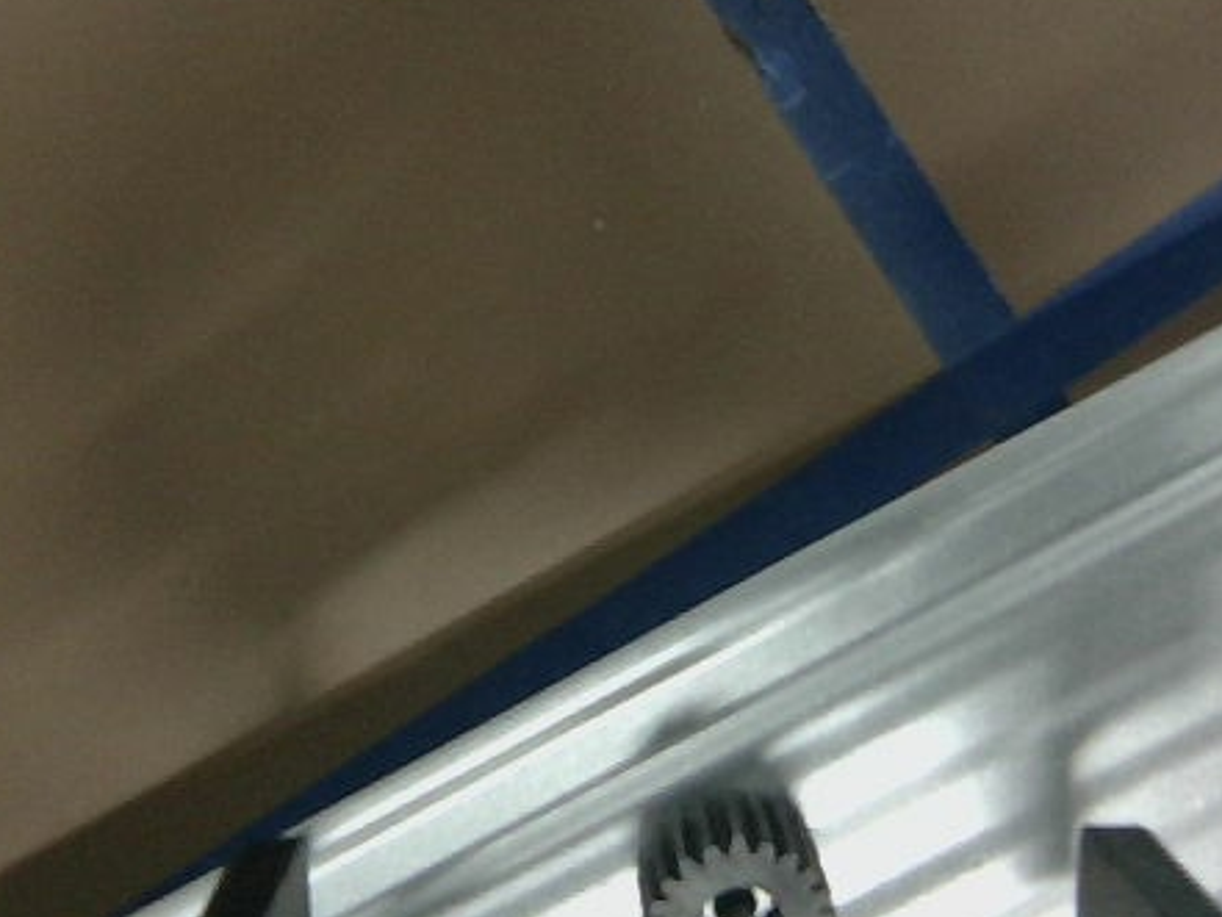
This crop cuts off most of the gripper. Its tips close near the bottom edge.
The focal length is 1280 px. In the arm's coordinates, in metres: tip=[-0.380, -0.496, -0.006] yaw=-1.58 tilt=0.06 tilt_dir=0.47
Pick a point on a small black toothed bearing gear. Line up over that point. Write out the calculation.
Small black toothed bearing gear: at (735, 893)
Where the gripper would land: (688, 874)
Offset right in the picture ≈ 0.005 m
Offset up in the picture ≈ 0.003 m
Picture right, in the arm's axes = (cos(yaw), sin(yaw)) = (cos(-1.58), sin(-1.58)) = (-0.009, -1.000)
Picture up, in the arm's axes = (-sin(yaw), cos(yaw)) = (1.000, -0.009)
Move = offset right * picture right + offset up * picture up = 0.005 * (-0.009, -1.000) + 0.003 * (1.000, -0.009) = (0.003, -0.005) m
Goal = tip + move = (-0.380, -0.496) + (0.003, -0.005) = (-0.377, -0.501) m
Distance to move = sqrt(0.003^2 + (-0.005)^2) = 0.006 m
Lined up before the move (within 0.02 m)? 0.006 < 0.02, so yes
